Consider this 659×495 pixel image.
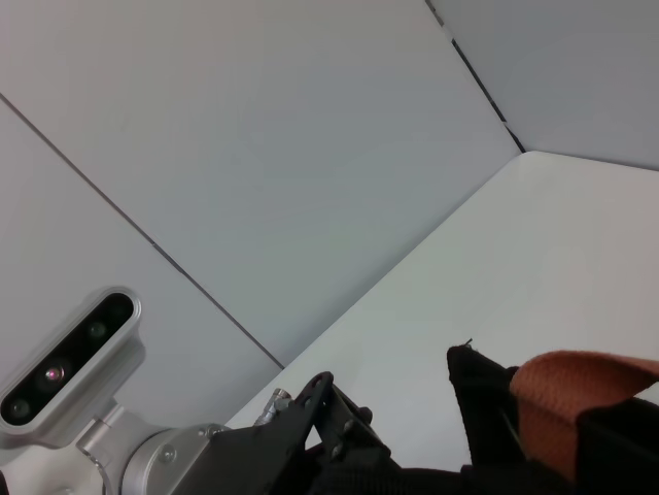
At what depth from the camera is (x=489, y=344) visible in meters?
0.54

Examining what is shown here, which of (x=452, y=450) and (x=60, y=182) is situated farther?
(x=60, y=182)

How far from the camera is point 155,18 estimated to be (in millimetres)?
625

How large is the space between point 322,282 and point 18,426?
50.0cm

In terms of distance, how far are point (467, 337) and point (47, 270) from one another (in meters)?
0.44

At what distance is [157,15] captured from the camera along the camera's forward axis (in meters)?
0.62

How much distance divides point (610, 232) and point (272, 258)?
36.5cm

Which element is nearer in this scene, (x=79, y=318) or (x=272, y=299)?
(x=79, y=318)

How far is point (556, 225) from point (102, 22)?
484mm

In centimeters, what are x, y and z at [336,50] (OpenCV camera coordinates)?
(0.0, -22.0, 69.2)

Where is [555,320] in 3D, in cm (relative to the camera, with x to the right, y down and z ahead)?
(18.0, 5.8, 51.6)

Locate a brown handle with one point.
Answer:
(577, 387)

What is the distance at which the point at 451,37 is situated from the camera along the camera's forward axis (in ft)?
2.40

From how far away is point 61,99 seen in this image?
618mm

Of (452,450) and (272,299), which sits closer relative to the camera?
(452,450)

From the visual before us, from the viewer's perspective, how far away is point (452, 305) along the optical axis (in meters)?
0.62

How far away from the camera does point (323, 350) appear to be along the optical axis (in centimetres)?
71.0

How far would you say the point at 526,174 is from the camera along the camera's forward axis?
2.390 ft
